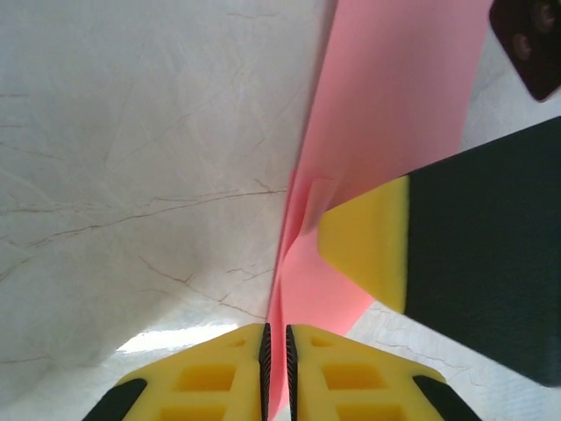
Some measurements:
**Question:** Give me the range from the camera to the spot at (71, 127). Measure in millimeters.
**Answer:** 82 mm

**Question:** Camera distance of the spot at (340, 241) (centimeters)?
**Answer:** 10.6 cm

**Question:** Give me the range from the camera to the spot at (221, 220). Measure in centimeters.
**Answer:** 10.8 cm

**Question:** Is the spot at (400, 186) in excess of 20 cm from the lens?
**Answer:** no

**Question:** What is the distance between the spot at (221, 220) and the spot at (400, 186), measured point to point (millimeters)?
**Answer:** 54 mm

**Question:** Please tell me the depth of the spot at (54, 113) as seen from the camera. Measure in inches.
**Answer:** 3.1 in

